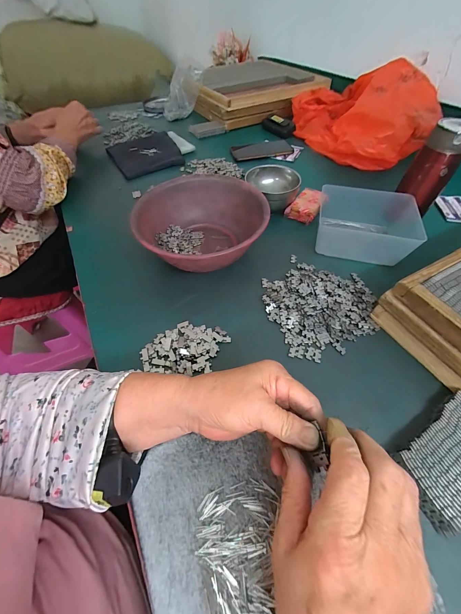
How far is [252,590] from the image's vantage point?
0.208m

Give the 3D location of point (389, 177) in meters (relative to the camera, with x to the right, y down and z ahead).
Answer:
(0.372, -0.308, 0.578)

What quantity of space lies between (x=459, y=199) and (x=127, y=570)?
81.6 centimetres

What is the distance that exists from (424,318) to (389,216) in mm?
264

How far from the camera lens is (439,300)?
28.5 centimetres

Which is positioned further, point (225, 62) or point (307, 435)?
point (225, 62)

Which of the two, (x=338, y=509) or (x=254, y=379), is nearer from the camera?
(x=338, y=509)

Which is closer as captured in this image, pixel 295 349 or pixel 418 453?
pixel 418 453

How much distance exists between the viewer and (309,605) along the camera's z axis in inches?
5.58

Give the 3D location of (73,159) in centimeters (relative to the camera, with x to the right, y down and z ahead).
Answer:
(-39.7, -37.3, 58.1)

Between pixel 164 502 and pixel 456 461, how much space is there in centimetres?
28.2

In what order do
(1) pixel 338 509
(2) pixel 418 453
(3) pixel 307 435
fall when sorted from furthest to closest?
(2) pixel 418 453 → (3) pixel 307 435 → (1) pixel 338 509

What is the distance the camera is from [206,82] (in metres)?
0.848

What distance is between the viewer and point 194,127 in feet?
2.489

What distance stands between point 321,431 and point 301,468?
0.099ft

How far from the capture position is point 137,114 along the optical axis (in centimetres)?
85.3

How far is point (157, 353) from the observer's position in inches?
12.79

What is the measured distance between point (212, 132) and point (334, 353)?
76.2 cm

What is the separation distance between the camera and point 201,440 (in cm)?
26.4

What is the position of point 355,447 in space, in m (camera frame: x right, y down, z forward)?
(0.081, 0.092, 0.171)

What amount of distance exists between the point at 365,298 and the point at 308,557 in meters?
0.321

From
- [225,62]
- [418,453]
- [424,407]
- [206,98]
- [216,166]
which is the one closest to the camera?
[418,453]

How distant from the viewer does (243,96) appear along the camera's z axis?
0.748m
